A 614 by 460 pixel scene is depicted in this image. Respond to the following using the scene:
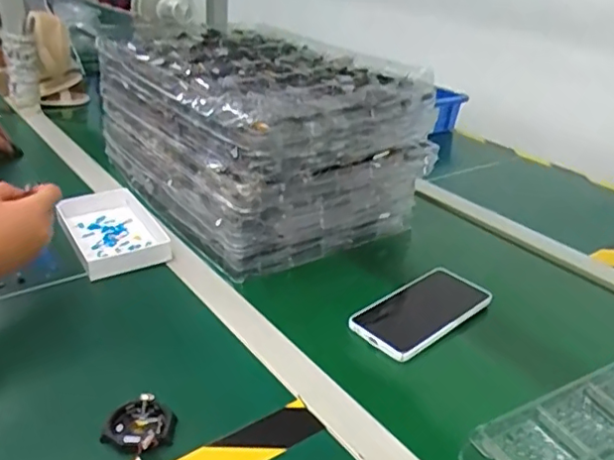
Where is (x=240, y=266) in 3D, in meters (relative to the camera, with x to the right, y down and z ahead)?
(-0.080, 0.043, 0.698)

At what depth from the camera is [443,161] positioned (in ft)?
4.170

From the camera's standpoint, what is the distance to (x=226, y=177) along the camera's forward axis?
70.2cm

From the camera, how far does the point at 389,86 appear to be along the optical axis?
769mm

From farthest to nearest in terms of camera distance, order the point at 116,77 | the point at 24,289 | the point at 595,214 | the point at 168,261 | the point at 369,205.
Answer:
the point at 595,214, the point at 116,77, the point at 369,205, the point at 168,261, the point at 24,289

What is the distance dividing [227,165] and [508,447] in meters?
0.430

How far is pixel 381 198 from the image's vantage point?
0.811m

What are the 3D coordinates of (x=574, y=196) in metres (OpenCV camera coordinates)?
(0.495, -0.061, 1.074)

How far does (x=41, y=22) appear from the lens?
1218 millimetres

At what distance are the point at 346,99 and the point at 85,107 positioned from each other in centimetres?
86.7

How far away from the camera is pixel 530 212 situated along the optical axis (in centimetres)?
111.2

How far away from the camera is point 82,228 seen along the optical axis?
757 mm

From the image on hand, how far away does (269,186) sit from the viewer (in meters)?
0.674

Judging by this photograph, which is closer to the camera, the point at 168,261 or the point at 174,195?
the point at 168,261

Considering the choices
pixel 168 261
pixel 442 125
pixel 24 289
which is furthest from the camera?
pixel 442 125

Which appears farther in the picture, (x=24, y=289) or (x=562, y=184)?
(x=562, y=184)

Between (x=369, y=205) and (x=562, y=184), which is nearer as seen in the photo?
(x=369, y=205)

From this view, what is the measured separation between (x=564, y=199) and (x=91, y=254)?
0.834 meters

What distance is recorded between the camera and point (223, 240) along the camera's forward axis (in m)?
0.695

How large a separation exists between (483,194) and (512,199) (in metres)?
0.054

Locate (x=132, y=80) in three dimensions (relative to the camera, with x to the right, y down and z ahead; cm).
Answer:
(-27.2, -23.3, 90.6)

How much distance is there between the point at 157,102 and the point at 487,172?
642 mm

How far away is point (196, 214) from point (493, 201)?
643 mm
